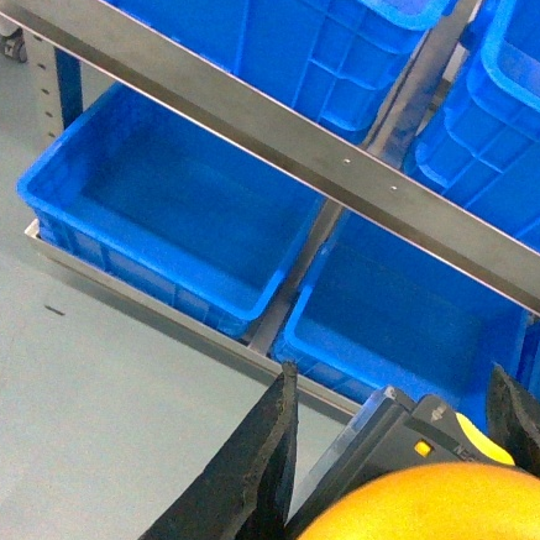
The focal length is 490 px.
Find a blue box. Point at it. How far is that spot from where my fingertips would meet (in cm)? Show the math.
Where the fingertips would meet: pixel (388, 387), depth: about 10.1 cm
Blue box: pixel (108, 178), depth: about 95.0 cm
Forward = object depth - fingertip depth = 95.0 - 10.1 = 84.9 cm
Right of the fingertips: about -46.6 cm
Down from the fingertips: about -21.2 cm
Distance = sqrt(forward^2 + right^2 + down^2) = sqrt(84.9^2 + (-46.6)^2 + (-21.2)^2) = 99.1 cm
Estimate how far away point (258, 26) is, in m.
0.427
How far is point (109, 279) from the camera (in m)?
0.892
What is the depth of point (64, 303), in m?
1.049
